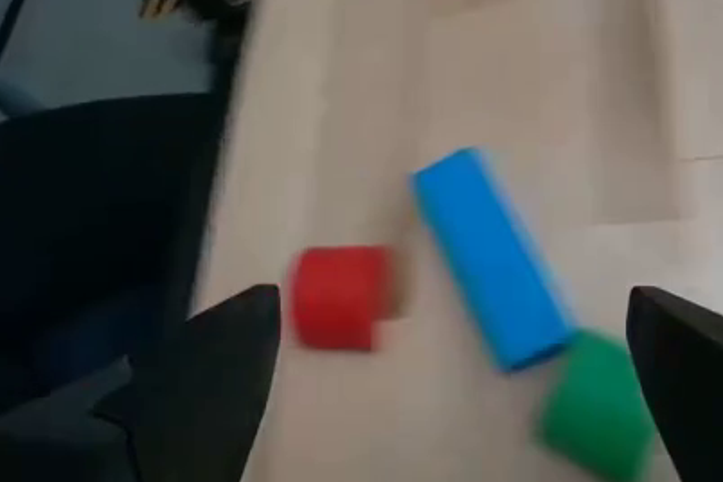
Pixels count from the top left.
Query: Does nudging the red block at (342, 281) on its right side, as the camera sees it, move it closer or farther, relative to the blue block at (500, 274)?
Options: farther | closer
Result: farther
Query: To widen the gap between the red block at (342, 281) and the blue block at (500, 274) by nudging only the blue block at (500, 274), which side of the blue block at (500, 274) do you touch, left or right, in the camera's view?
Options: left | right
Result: left
